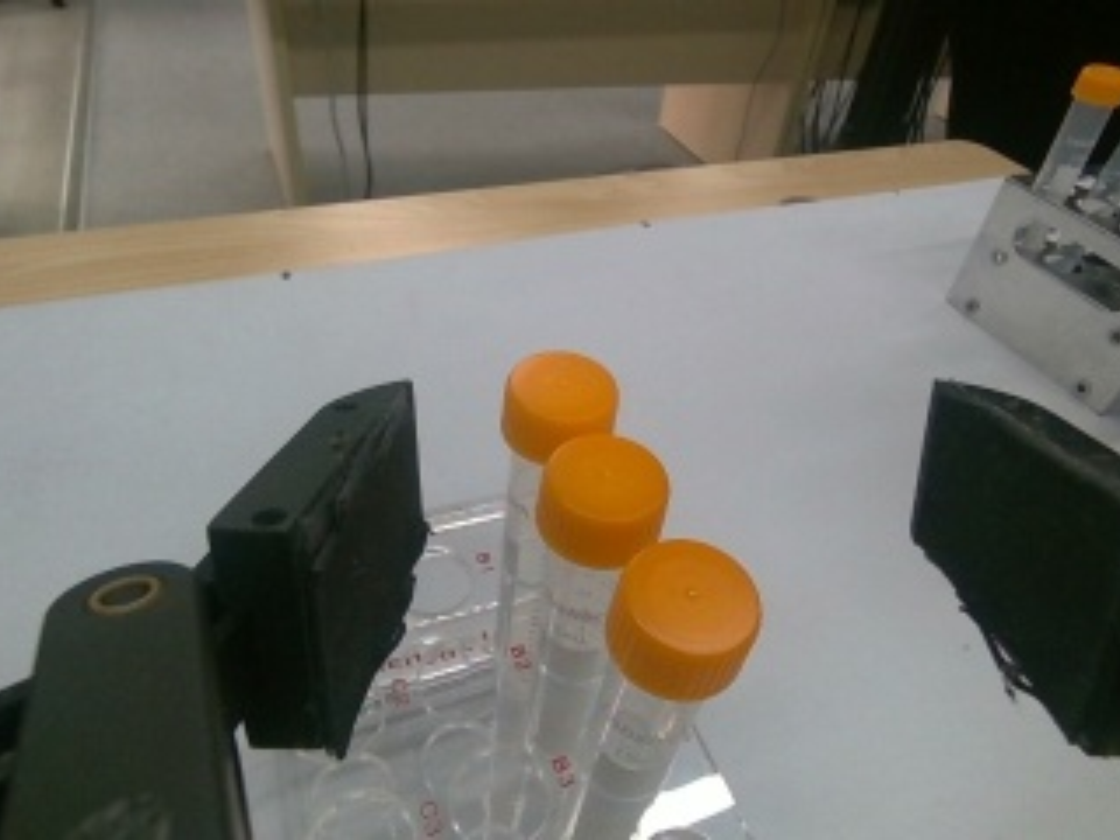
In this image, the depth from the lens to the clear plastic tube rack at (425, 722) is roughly 19.7cm.
